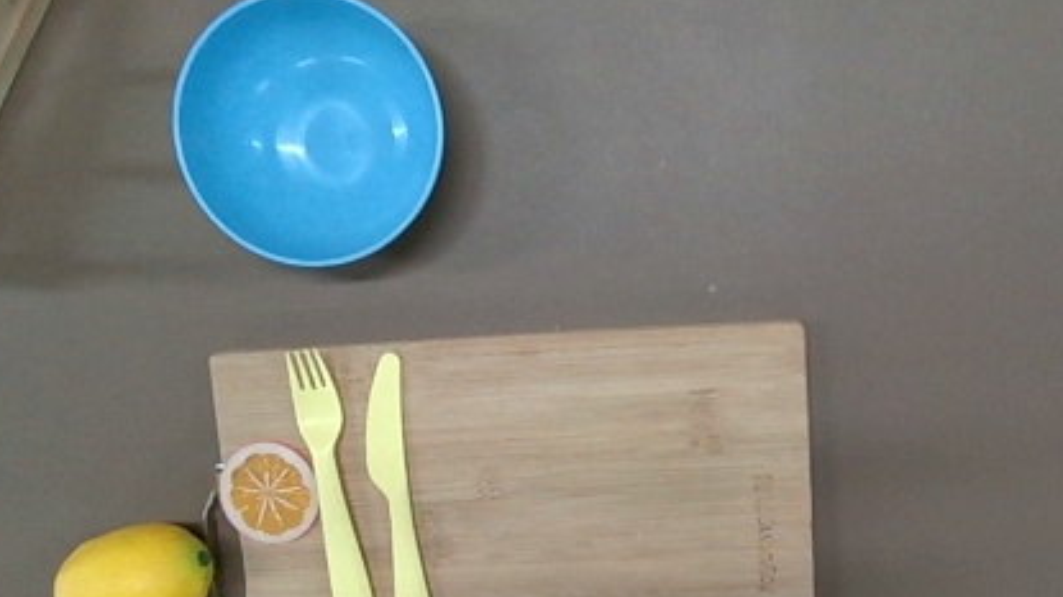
Should the robot plan a narrower path for the cutting board near [610, 480] than for the orange near [267, 488]?
A: no
B: yes
A
Which one would be too big for the other's tight-fitting case, the orange near [267, 488] or the cutting board near [610, 480]?
A: the orange
B: the cutting board
B
